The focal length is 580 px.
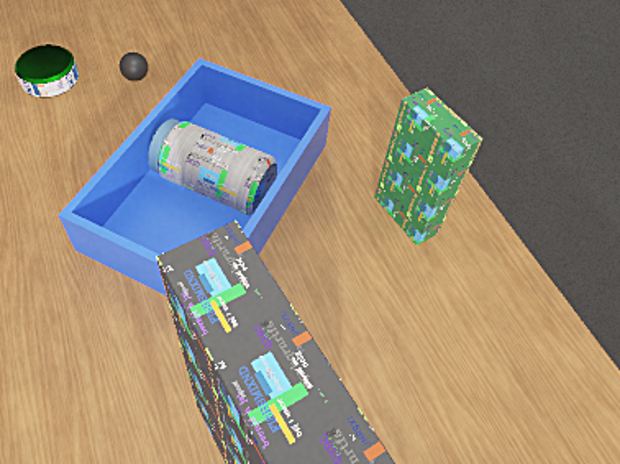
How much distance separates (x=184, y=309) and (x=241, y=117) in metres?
0.534

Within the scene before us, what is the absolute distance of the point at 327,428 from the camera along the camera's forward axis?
0.303 meters

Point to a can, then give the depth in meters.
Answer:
(46,71), 0.800 meters

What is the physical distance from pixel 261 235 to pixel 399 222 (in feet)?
0.593

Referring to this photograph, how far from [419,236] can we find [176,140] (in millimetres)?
319

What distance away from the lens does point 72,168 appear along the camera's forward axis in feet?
2.471

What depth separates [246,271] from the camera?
1.145ft

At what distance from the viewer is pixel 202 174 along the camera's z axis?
683 mm

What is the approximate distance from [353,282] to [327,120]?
0.714ft

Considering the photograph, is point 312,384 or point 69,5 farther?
point 69,5

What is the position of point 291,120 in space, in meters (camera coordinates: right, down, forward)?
(-0.027, -0.153, 0.784)

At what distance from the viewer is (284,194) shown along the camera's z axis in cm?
70.1

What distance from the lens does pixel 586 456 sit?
608mm

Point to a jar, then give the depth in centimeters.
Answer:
(212, 164), 67.8 centimeters

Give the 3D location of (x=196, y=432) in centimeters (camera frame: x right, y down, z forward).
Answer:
(-11.6, 20.1, 58.6)

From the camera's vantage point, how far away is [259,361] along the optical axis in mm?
319

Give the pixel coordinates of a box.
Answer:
(289, 427)

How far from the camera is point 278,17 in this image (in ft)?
3.149
